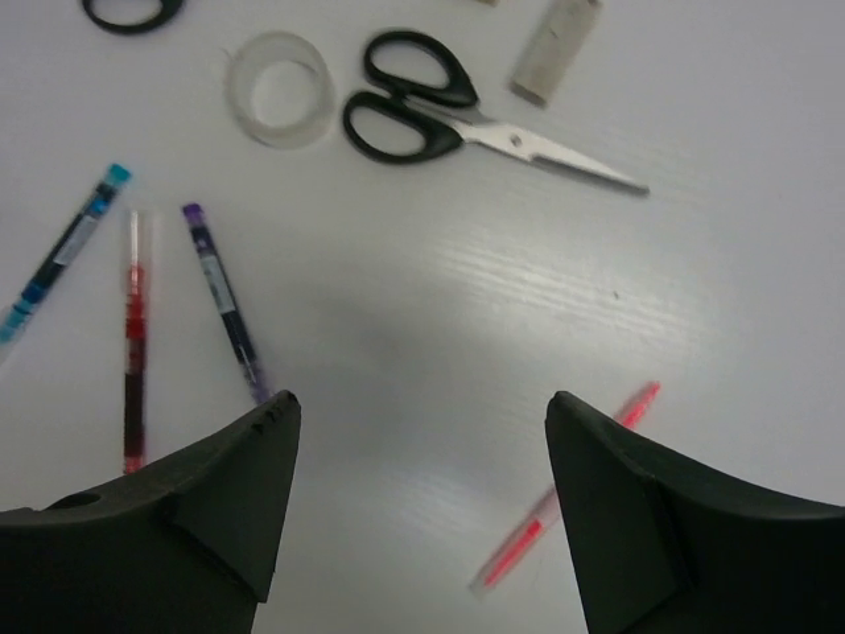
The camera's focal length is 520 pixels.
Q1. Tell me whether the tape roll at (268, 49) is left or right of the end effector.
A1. Left.

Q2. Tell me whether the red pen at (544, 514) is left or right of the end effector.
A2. Right.

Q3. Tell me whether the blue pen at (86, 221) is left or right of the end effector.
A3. Left.

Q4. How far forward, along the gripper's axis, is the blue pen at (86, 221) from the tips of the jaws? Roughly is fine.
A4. About 13 cm.

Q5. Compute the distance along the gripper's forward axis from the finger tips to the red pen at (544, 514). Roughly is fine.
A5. About 2 cm.

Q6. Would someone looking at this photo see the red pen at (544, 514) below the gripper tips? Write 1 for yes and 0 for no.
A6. 1.

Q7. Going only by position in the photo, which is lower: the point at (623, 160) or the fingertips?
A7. The fingertips.

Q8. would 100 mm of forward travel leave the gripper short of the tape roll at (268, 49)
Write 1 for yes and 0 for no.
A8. 1

